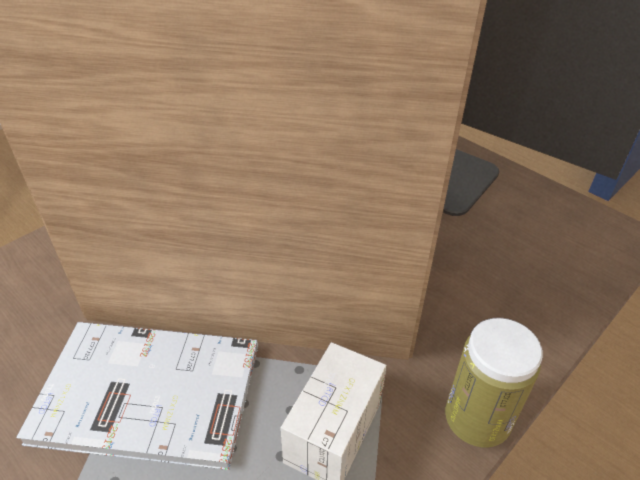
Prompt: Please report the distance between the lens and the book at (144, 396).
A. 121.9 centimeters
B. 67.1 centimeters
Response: B

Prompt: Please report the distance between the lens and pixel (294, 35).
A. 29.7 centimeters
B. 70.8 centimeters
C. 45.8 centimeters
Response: C

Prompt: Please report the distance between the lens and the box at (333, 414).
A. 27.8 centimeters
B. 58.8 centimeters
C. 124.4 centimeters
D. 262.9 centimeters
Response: B

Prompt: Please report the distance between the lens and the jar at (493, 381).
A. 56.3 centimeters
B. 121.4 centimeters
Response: A

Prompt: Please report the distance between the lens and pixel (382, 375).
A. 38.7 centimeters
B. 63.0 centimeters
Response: B

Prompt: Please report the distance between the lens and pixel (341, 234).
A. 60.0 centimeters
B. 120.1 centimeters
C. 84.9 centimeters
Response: A

